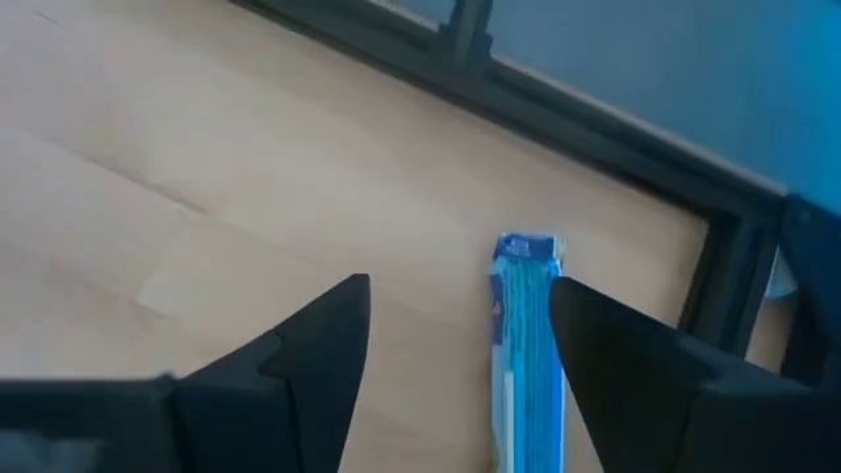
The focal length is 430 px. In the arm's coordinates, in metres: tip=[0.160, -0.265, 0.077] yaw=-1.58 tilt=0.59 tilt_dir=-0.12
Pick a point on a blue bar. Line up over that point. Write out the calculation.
Blue bar: at (522, 344)
Going straight down, the gripper lands at: (428, 318)
Offset right in the image ≈ 0.036 m
Offset up in the image ≈ -0.011 m
Image right, in the arm's axes = (cos(yaw), sin(yaw)) = (cos(-1.58), sin(-1.58)) = (-0.009, -1.000)
Image up, in the arm's axes = (-sin(yaw), cos(yaw)) = (1.000, -0.009)
Move = offset right × image right + offset up × image up = 0.036 × (-0.009, -1.000) + (-0.011) × (1.000, -0.009) = (-0.011, -0.036) m
Goal = tip + move = (0.160, -0.265) + (-0.011, -0.036) = (0.149, -0.301) m
Length of the move = √((-0.011)² + (-0.036)²) = 0.038 m
Already lined up (within 0.02 m)? 0.038 ≥ 0.02, so no
